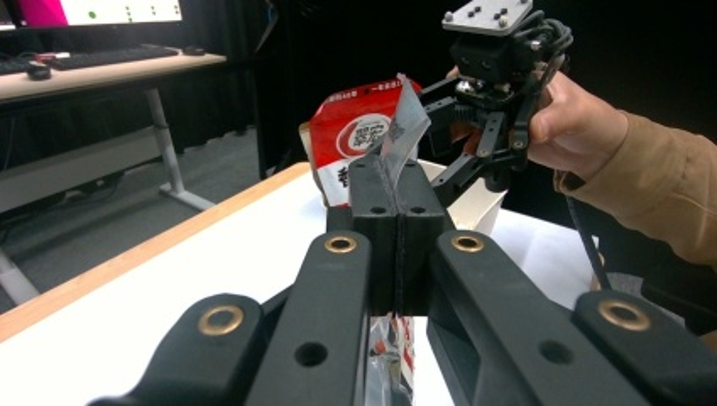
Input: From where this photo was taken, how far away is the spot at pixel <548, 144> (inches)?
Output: 12.0
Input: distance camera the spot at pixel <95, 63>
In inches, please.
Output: 49.8
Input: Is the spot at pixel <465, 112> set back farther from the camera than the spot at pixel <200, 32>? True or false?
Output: false
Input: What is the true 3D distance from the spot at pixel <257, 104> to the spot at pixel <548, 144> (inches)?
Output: 56.3
